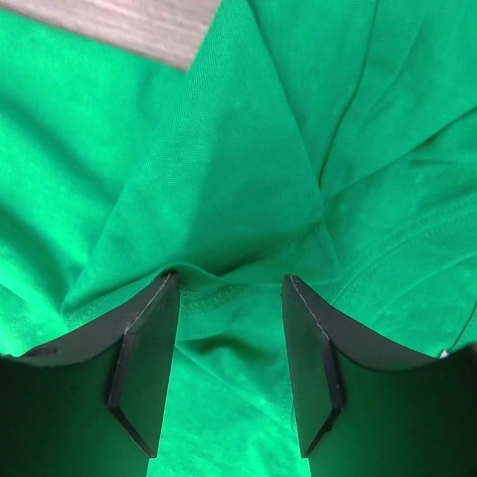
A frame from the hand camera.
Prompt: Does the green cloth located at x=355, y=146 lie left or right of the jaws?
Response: Right.

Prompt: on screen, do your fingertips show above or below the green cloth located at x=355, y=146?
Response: Below.

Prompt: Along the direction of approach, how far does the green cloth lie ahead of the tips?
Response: Around 4.5 cm.

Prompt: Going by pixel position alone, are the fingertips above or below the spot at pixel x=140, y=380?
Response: Above.

